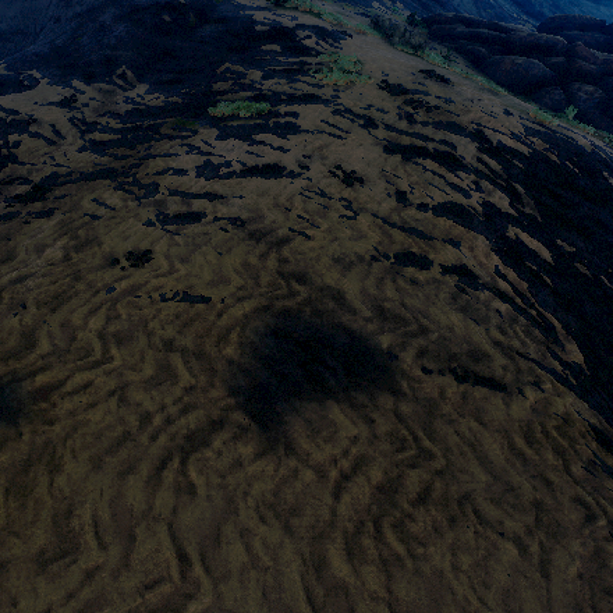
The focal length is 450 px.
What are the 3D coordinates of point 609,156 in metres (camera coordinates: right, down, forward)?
(7.08, -3.60, 11.28)

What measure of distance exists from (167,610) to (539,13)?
47.2m

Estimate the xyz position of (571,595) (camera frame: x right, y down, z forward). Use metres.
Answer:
(1.66, 1.83, 3.27)

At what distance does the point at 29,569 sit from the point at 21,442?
0.94m

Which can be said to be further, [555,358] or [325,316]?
[555,358]

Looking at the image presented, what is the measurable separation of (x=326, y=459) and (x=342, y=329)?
4.67 ft

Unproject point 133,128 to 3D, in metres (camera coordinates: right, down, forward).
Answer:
(-3.86, -3.96, 9.21)

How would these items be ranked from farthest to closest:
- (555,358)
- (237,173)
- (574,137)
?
(574,137)
(237,173)
(555,358)

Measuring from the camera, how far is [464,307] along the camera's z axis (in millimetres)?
5405

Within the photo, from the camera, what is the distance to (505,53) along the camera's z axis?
60.2 ft

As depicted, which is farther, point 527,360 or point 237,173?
point 237,173

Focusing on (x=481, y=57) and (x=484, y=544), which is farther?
(x=481, y=57)

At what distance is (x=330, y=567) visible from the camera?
117 inches

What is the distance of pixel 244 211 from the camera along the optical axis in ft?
20.0

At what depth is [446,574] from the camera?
3113 mm

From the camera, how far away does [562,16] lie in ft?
76.8

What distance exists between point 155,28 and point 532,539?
1470 centimetres

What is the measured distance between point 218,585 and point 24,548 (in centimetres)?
121

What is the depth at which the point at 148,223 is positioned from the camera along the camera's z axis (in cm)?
583

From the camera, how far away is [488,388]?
4.53 metres

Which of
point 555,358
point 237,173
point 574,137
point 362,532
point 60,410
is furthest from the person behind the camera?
point 574,137

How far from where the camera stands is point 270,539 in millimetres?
2978

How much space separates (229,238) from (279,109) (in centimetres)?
463
